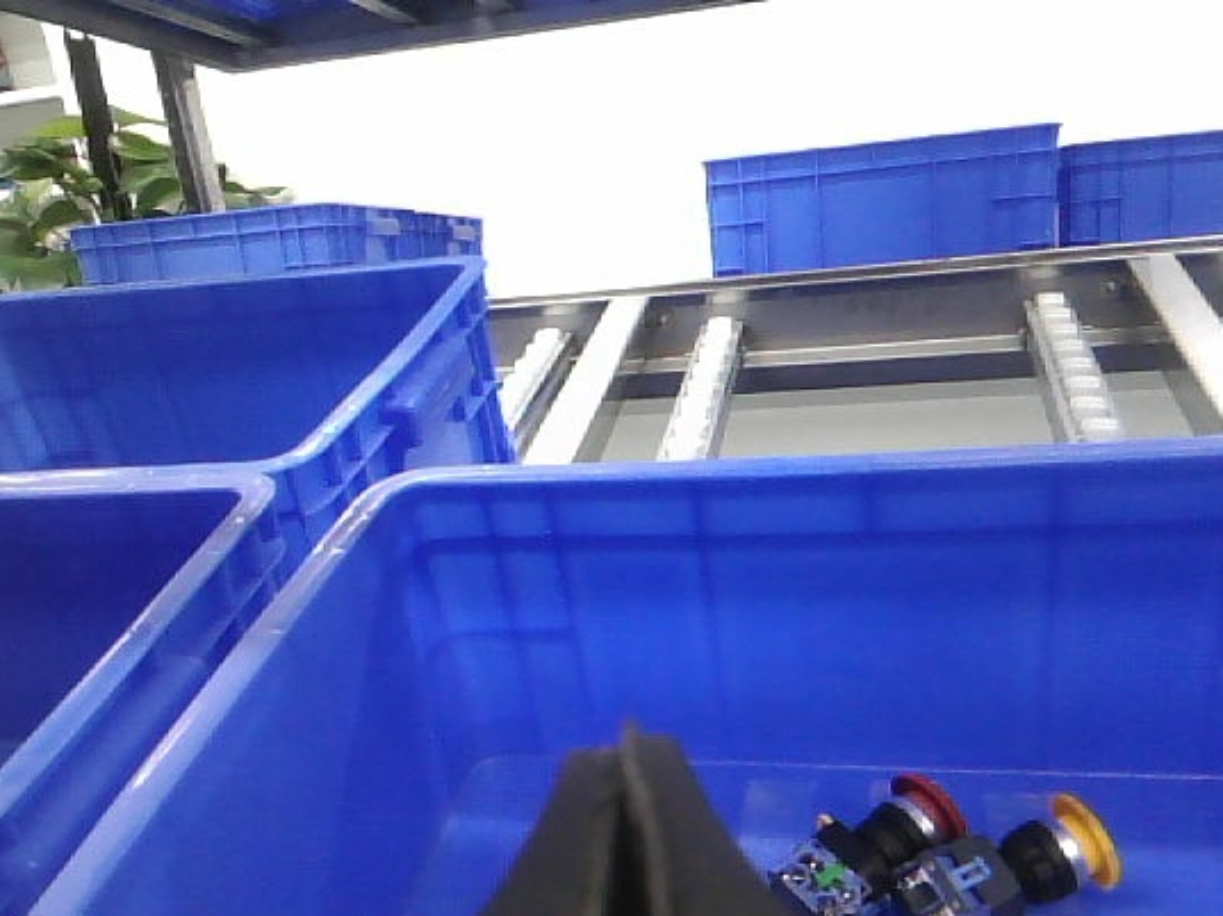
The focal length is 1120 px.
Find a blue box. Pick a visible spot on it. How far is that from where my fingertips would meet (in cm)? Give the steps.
Where the fingertips would meet: pixel (630, 828), depth ≈ 11.7 cm
Blue box: pixel (969, 192), depth ≈ 139.0 cm
Forward = object depth − fingertip depth = 139.0 − 11.7 = 127.3 cm
Right of the fingertips ≈ 45.0 cm
Down from the fingertips ≈ -43.6 cm
Straight-line distance = √(forward² + right² + down²) = √(127.3² + 45.0² + (-43.6)²) = 141.9 cm
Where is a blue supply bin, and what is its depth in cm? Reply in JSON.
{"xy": [1025, 625], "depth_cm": 46.6}
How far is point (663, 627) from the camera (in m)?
0.50
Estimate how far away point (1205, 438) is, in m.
0.43
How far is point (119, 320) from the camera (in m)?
0.86
